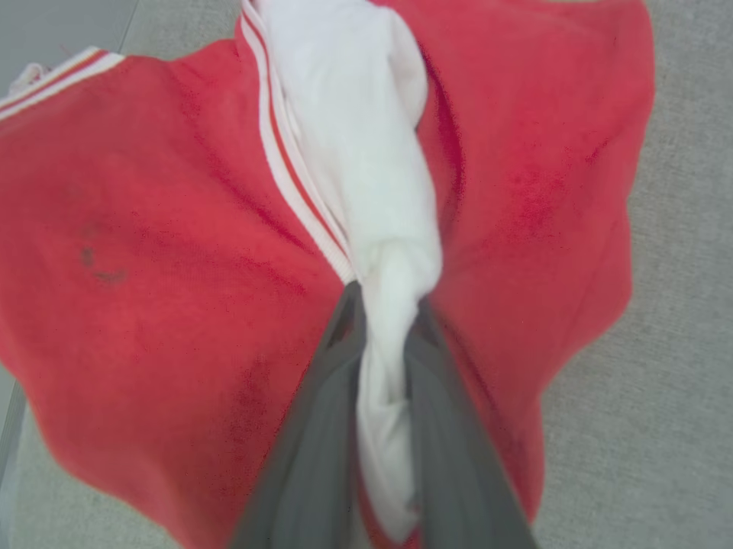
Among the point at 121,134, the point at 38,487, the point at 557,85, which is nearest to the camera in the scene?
the point at 557,85

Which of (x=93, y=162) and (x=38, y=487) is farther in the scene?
(x=38, y=487)

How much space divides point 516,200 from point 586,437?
9.1 cm

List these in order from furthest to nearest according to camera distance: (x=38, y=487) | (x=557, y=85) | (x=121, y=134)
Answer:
(x=38, y=487)
(x=121, y=134)
(x=557, y=85)

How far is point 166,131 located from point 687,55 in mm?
202

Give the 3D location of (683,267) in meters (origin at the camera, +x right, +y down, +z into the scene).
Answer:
(0.117, -0.002, 0.125)

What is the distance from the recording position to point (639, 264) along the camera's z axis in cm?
12.7

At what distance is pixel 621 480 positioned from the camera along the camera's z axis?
0.424 feet

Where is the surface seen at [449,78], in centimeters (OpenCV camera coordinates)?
(2.8, -6.6, 12.1)

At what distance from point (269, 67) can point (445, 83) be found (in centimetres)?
6.2

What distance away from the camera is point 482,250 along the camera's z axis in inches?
4.93

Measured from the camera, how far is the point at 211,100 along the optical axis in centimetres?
14.4

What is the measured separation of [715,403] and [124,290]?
0.215m

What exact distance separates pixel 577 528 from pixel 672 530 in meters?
0.036

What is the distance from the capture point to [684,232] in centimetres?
12.5

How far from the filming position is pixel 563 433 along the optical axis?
13.2 centimetres

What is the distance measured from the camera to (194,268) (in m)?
0.139

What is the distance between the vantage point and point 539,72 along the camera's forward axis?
121 millimetres

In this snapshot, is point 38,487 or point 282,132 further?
point 38,487

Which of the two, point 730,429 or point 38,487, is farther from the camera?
point 38,487

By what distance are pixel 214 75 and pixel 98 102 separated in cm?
4.5

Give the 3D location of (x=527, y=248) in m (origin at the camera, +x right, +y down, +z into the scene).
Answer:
(0.054, -0.009, 0.121)

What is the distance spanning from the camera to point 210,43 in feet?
0.481
